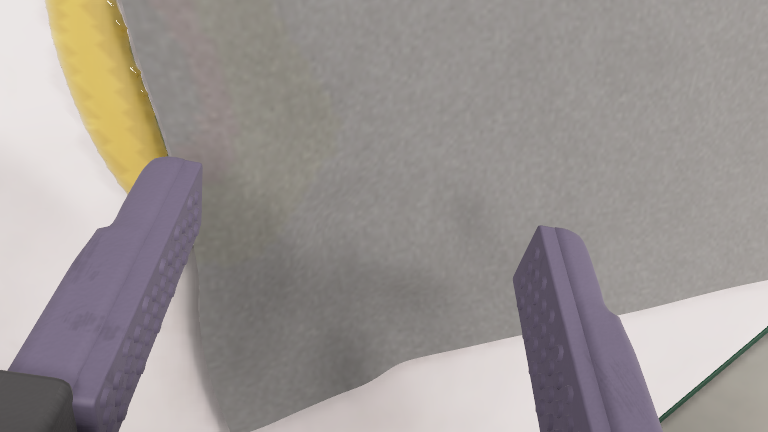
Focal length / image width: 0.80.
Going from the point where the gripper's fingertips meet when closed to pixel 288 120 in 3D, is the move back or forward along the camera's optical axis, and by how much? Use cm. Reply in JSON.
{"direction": "forward", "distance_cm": 4.4}

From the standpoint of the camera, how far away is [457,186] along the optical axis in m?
0.20

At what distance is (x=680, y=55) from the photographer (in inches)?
8.26

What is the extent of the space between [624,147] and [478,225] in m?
0.06

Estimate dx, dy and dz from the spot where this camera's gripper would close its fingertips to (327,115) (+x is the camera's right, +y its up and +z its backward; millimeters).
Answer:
(-13, 31, -47)

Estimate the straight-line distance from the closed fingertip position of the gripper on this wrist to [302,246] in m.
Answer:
0.06

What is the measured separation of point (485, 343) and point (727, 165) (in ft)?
0.38

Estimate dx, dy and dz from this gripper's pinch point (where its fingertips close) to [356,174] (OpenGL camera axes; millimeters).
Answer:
(-5, 14, -56)

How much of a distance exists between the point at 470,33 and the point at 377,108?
0.116 feet

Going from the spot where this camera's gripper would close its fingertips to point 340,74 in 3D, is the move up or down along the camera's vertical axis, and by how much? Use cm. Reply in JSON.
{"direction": "up", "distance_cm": 4.2}

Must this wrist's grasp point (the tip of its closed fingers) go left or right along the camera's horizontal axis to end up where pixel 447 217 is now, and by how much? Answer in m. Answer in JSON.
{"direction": "right", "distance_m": 0.024}

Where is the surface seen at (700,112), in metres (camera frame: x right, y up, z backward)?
(0.115, 0.037, -0.223)

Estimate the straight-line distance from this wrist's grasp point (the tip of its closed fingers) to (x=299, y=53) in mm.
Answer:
63

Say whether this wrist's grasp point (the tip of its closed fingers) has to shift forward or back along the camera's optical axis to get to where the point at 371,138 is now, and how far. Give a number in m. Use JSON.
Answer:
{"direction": "forward", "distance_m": 0.054}

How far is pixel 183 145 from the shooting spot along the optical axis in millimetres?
166

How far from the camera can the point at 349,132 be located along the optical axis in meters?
0.18

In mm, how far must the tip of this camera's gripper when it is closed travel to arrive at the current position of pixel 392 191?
64

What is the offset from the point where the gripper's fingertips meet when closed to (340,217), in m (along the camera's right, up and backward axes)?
(-0.010, 0.001, -0.061)

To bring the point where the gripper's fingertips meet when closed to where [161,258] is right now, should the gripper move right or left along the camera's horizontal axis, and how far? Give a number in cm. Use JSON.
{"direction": "left", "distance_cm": 3.3}

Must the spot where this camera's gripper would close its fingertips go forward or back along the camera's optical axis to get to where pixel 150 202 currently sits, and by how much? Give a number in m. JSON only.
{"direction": "back", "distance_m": 0.022}
